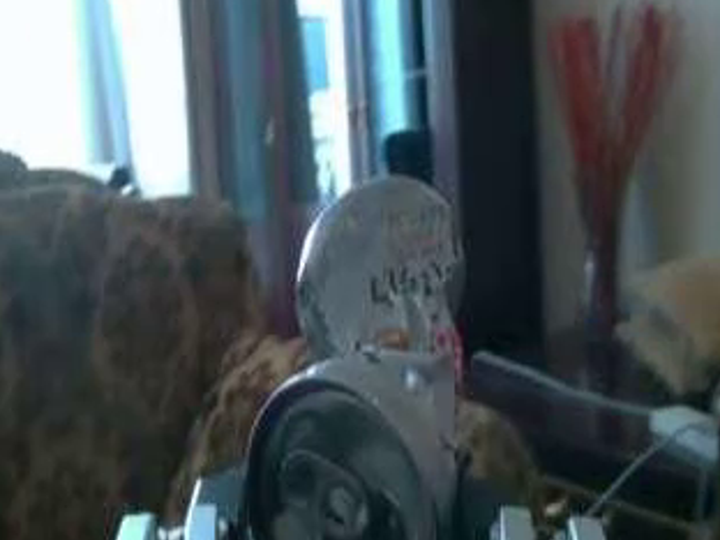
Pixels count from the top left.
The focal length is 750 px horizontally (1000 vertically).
For the surface at column 199, row 65 and the surface at column 220, row 375, whose distance to the camera is larger?
the surface at column 199, row 65

What depth does the camera see the surface at column 506, row 8 at?
2.57 m

Which is farther out, the surface at column 649, row 520 or the surface at column 303, row 188?
the surface at column 303, row 188

the depth at the surface at column 215, row 220?
1.63 m

